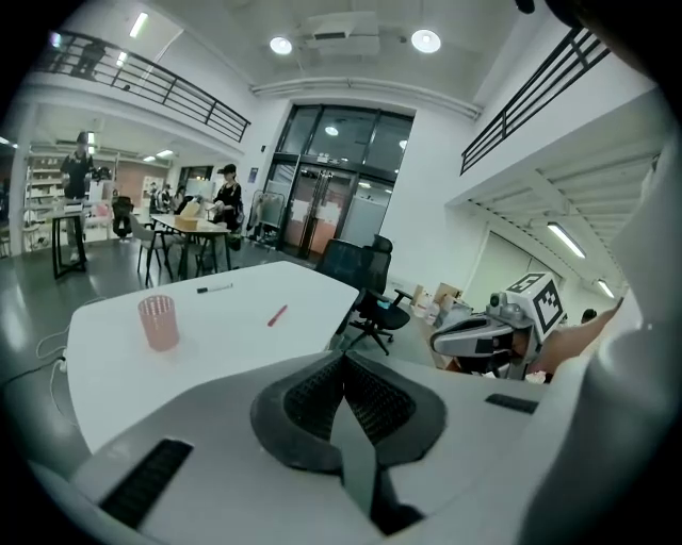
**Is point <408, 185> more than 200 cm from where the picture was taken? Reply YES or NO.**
YES.

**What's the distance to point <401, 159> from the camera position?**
Roughly 341 cm from the viewpoint.

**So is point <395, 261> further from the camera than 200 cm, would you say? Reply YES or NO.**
YES.

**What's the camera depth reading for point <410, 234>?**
It's about 337 cm away.

